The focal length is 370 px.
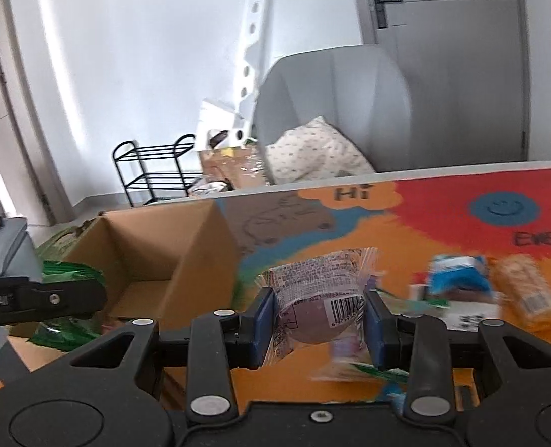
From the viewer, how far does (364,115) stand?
104.2 cm

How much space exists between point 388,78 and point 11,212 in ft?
11.591

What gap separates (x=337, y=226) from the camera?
1.553 ft

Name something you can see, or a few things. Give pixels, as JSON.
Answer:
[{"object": "clear-wrapped purple bun", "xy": [322, 302]}]

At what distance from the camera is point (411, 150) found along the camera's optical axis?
0.947 metres

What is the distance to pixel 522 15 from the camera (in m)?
1.354

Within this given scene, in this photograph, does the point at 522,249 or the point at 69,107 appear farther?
the point at 69,107

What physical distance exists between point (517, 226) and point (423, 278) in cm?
15.4

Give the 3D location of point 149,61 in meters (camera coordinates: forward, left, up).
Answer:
(2.080, 0.801, 0.980)

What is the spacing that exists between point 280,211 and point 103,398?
490 millimetres

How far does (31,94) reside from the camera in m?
2.310

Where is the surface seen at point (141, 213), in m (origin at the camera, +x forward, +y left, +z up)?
(0.400, 0.150, 0.010)

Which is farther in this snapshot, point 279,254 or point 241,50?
point 241,50

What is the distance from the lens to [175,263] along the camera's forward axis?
1.395 ft

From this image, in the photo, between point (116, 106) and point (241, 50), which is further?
point (116, 106)

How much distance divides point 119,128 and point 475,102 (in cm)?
224.9

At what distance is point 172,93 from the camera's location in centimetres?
214.4

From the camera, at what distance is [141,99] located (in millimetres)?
2236
